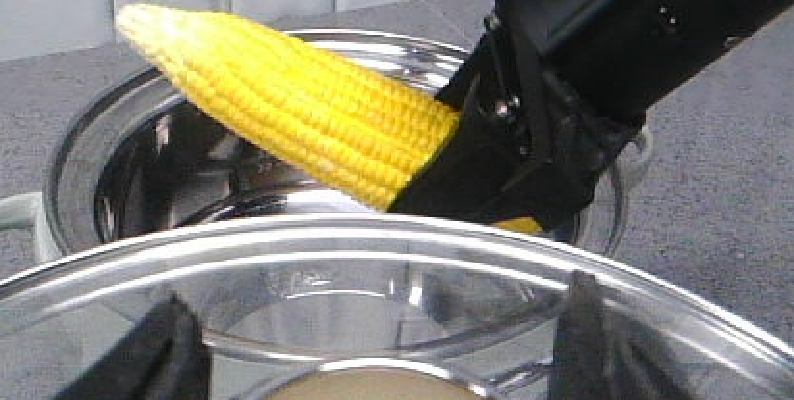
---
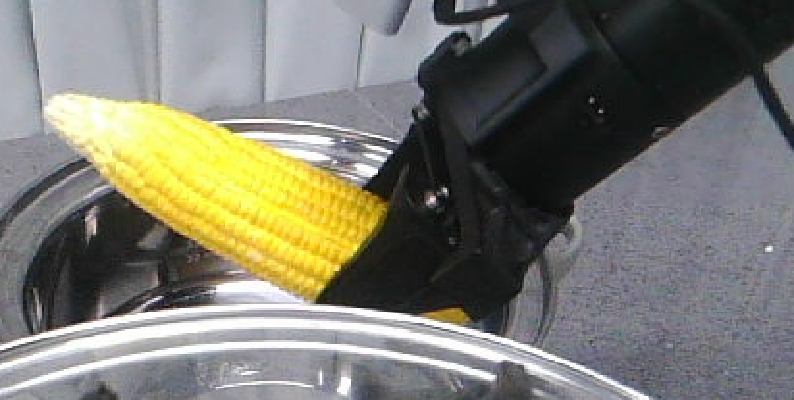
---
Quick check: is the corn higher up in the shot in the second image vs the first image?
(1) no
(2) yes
1
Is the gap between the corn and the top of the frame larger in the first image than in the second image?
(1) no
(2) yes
1
